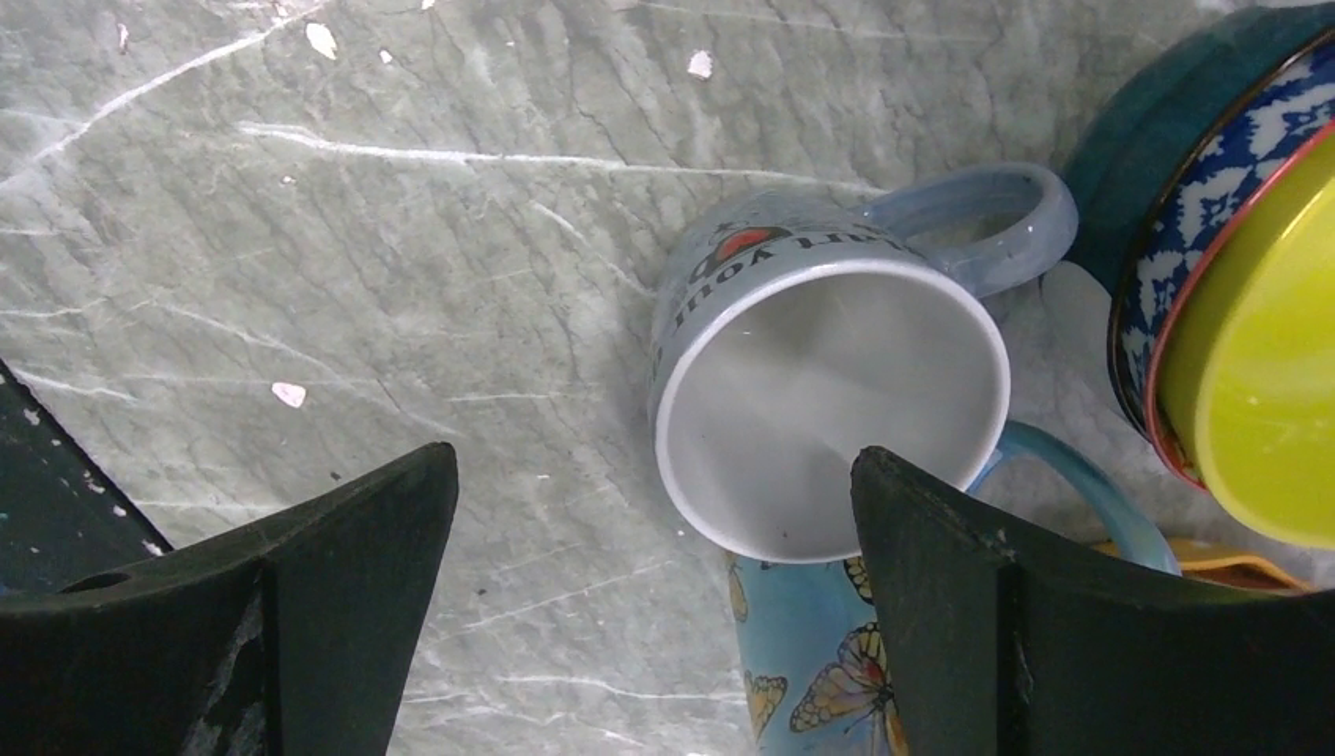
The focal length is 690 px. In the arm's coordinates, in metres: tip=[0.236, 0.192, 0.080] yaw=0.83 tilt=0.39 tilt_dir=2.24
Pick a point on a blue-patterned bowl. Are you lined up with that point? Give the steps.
Blue-patterned bowl: at (1286, 114)
Spot straight below the gripper: (647, 325)
Error right in the image ≈ 0.115 m
Error up in the image ≈ 0.071 m
Image right, in the arm's axes = (cos(yaw), sin(yaw)) = (cos(0.83), sin(0.83)) = (0.675, 0.738)
Image up, in the arm's axes = (-sin(yaw), cos(yaw)) = (-0.738, 0.675)
Move = error right * image right + error up * image up = 0.115 * (0.675, 0.738) + 0.071 * (-0.738, 0.675) = (0.025, 0.133) m
Goal = tip + move = (0.236, 0.192) + (0.025, 0.133) = (0.261, 0.325) m
Distance to move = sqrt(0.025^2 + 0.133^2) = 0.135 m
Lined up (within 0.02 m)? 0.135 >= 0.02, so no
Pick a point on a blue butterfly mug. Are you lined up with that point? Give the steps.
Blue butterfly mug: at (803, 610)
Spot straight below the gripper: (647, 325)
Error right in the image ≈ 0.041 m
Error up in the image ≈ -0.060 m
Image right, in the arm's axes = (cos(yaw), sin(yaw)) = (cos(0.83), sin(0.83)) = (0.675, 0.738)
Image up, in the arm's axes = (-sin(yaw), cos(yaw)) = (-0.738, 0.675)
Move = error right * image right + error up * image up = 0.041 * (0.675, 0.738) + (-0.060) * (-0.738, 0.675) = (0.072, -0.010) m
Goal = tip + move = (0.236, 0.192) + (0.072, -0.010) = (0.308, 0.182) m
Distance to move = sqrt(0.072^2 + (-0.010)^2) = 0.073 m
Lined up (within 0.02 m)? 0.073 >= 0.02, so no
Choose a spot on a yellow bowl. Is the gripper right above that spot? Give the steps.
Yellow bowl: at (1268, 381)
Spot straight below the gripper: (647, 325)
Error right in the image ≈ 0.159 m
Error up in the image ≈ 0.004 m
Image right, in the arm's axes = (cos(yaw), sin(yaw)) = (cos(0.83), sin(0.83)) = (0.675, 0.738)
Image up, in the arm's axes = (-sin(yaw), cos(yaw)) = (-0.738, 0.675)
Move = error right * image right + error up * image up = 0.159 * (0.675, 0.738) + 0.004 * (-0.738, 0.675) = (0.104, 0.120) m
Goal = tip + move = (0.236, 0.192) + (0.104, 0.120) = (0.340, 0.312) m
Distance to move = sqrt(0.104^2 + 0.120^2) = 0.159 m
Lined up (within 0.02 m)? 0.159 >= 0.02, so no
